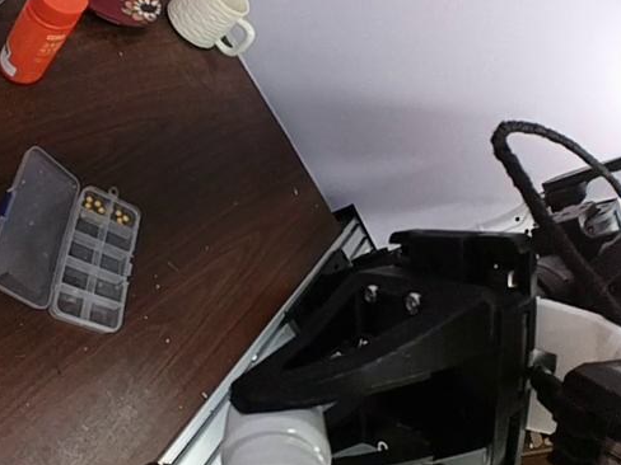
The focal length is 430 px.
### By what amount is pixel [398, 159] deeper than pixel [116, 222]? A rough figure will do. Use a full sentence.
Pixel [398, 159] is more remote from the camera than pixel [116, 222] by 34 centimeters.

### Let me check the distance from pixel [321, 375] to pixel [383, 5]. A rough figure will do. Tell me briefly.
The distance of pixel [321, 375] from pixel [383, 5] is about 66 centimeters.

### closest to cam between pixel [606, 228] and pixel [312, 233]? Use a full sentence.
In the comparison between pixel [606, 228] and pixel [312, 233], the closer to the camera is pixel [606, 228].

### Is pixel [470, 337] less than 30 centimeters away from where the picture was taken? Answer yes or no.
yes

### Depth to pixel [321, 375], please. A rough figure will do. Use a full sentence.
As far as I can tell, pixel [321, 375] is 11 centimeters from the camera.

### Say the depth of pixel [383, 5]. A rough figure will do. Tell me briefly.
The range from the camera to pixel [383, 5] is 62 centimeters.

